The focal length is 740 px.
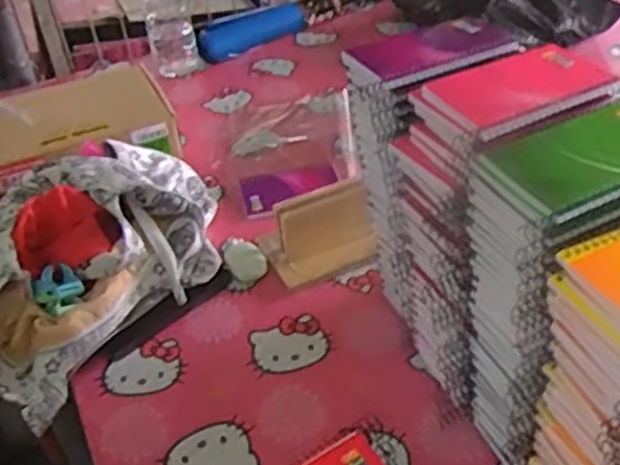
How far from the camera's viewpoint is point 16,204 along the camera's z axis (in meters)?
0.806

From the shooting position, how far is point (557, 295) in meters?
0.438

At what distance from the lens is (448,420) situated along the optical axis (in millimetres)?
678

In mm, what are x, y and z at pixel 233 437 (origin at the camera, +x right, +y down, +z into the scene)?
(-71, 190, 687)

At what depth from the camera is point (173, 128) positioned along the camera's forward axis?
3.347 ft

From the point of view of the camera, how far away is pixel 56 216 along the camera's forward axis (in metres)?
0.776

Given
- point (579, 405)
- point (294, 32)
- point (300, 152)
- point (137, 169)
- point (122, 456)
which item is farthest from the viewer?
point (294, 32)

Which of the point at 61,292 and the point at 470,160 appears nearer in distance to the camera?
the point at 470,160

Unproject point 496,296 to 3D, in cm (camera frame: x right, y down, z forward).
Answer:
(14.5, 5.0, 57.3)

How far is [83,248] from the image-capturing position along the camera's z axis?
0.786m

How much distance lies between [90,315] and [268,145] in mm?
433

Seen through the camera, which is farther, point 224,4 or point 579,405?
point 224,4

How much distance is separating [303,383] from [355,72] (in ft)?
1.003

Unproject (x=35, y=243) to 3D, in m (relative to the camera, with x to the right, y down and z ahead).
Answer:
(-0.287, 0.011, 0.775)

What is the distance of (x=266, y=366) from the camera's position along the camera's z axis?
0.752m

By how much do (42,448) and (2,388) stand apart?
0.878 metres

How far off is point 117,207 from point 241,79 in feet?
1.813

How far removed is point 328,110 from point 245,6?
496 mm

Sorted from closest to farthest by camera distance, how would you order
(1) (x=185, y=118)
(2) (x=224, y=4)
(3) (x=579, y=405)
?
(3) (x=579, y=405) < (1) (x=185, y=118) < (2) (x=224, y=4)

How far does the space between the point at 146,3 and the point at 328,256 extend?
66.4 centimetres

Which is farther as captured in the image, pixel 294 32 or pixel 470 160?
pixel 294 32

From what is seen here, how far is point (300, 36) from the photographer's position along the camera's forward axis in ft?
4.539

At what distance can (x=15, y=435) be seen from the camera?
4.952 feet
